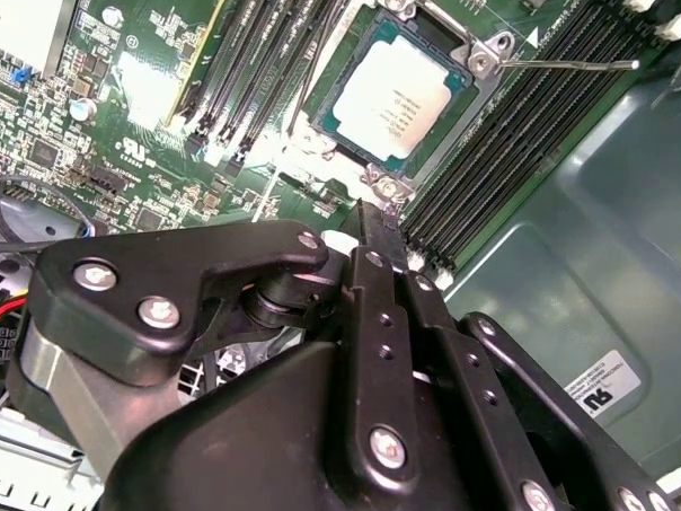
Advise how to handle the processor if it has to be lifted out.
Hold it gently by its edges
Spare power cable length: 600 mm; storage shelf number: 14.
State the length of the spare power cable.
The spare power cable is 600 mm long.
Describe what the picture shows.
A black robotic gripper reaches over a green circuit board with a processor in its socket, memory slots and a bare metal panel beside it.
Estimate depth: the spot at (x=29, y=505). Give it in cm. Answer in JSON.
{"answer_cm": 23.5}
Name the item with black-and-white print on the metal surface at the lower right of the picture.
A white label
